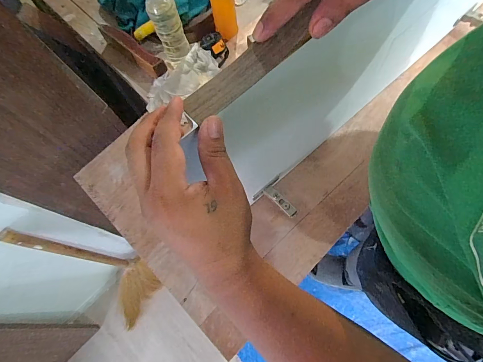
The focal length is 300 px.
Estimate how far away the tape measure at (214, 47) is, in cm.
65.2
